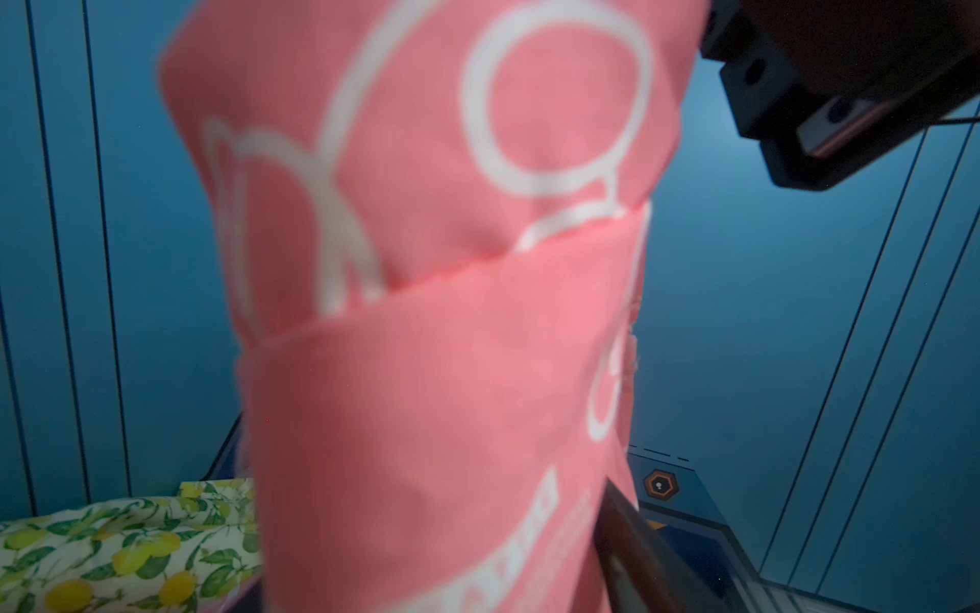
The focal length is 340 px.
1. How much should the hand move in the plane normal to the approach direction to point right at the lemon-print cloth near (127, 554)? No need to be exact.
left by 27 cm; down by 19 cm
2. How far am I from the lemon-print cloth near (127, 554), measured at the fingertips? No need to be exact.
34 cm
